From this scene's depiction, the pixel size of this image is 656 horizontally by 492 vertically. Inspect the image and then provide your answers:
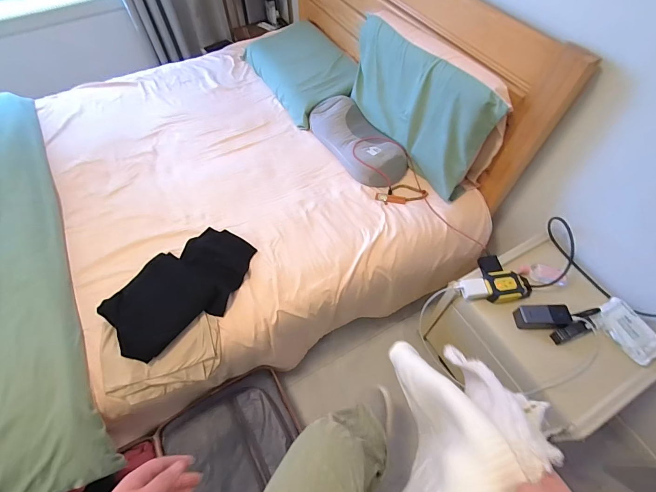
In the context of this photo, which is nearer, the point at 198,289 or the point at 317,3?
the point at 198,289

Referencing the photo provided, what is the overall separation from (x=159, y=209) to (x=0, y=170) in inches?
24.60

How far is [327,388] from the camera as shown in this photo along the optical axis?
1.35m

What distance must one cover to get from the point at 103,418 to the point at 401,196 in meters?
1.15

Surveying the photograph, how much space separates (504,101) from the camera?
0.90 meters

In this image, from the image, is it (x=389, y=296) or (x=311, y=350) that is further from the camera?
(x=311, y=350)

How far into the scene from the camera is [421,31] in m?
1.11

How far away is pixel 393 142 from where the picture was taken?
1265mm

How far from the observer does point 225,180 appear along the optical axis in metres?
1.27

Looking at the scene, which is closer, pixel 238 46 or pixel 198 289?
pixel 198 289

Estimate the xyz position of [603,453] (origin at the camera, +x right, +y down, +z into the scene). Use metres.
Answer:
(1.024, 0.770, 1.233)

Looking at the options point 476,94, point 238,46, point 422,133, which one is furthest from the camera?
point 238,46

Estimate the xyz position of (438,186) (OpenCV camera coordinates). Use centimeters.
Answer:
(39.2, -21.1, 117.1)

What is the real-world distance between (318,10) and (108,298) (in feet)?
5.37

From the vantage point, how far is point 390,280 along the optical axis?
1140 millimetres

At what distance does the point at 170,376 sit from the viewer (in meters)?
0.93

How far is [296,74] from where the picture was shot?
1479 mm

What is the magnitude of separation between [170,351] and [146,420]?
38.4 cm

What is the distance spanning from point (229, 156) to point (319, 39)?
79.9 cm

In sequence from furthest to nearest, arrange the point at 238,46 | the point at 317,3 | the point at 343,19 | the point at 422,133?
1. the point at 238,46
2. the point at 317,3
3. the point at 343,19
4. the point at 422,133

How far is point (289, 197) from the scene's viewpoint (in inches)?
48.40

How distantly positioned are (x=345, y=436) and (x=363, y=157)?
90.6cm

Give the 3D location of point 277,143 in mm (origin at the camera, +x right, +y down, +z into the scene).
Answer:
(-215, -437, 1413)
